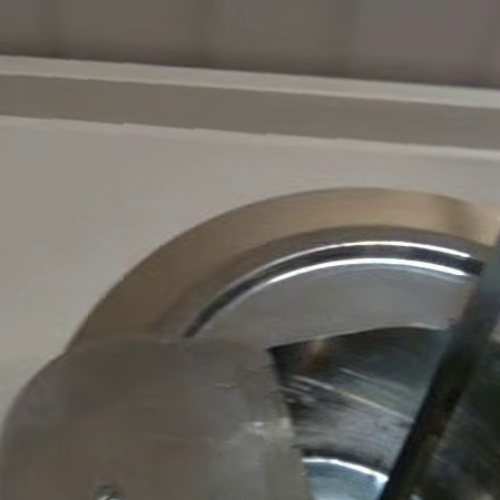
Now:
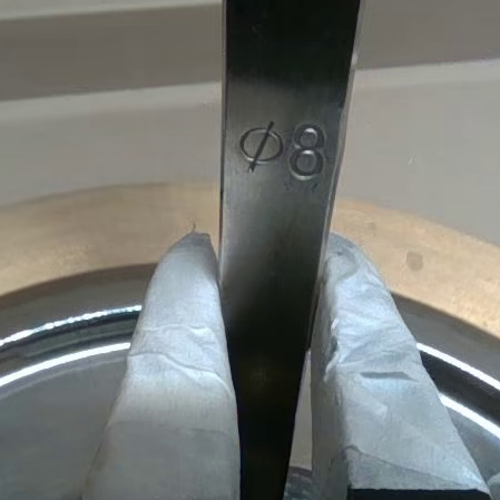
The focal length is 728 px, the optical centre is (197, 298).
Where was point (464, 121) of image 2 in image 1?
out of view
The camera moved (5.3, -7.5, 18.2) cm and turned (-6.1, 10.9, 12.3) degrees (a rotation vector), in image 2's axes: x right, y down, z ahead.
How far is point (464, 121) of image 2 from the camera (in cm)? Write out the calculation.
In image 1: out of view, so can't triangulate
Depth: about 21.9 cm
